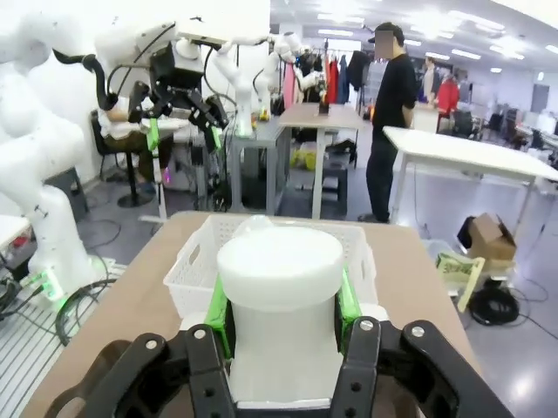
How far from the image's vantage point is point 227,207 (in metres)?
2.550

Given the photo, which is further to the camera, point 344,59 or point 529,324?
point 344,59

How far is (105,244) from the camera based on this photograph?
2.187 m

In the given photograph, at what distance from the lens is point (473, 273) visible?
145.9 cm

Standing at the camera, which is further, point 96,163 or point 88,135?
point 96,163

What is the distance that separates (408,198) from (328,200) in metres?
0.884

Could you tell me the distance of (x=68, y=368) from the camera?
33.1 centimetres

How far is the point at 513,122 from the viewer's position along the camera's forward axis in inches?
193.92

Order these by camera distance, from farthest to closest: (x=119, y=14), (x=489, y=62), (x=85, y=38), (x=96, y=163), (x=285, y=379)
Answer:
(x=489, y=62), (x=96, y=163), (x=85, y=38), (x=119, y=14), (x=285, y=379)

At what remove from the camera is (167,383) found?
0.320 feet

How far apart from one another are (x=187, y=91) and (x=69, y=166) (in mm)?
399

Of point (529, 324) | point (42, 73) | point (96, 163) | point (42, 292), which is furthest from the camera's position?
point (96, 163)

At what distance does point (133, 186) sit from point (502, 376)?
336.7 cm

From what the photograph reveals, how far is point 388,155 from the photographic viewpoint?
6.683ft

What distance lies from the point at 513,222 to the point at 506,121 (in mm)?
3731

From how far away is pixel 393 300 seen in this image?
49.0 cm

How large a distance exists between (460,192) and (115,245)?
368.1cm

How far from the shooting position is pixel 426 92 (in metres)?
5.294

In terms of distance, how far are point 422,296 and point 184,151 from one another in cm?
274.5

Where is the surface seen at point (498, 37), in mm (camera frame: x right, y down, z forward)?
(4105, -3381, 4233)

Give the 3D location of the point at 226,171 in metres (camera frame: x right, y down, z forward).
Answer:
(-0.424, -0.352, 2.463)

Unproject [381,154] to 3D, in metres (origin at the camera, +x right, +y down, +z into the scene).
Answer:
(0.693, -0.424, 2.061)

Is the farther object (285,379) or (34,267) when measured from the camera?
(34,267)
